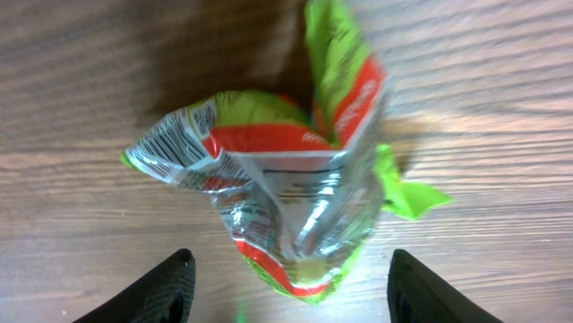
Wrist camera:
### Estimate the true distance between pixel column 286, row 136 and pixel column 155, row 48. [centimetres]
6.5 cm

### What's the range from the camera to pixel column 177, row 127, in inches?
4.1 in

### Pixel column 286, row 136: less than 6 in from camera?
Yes

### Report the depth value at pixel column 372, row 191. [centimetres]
10.7 cm

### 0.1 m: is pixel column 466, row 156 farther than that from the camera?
Yes

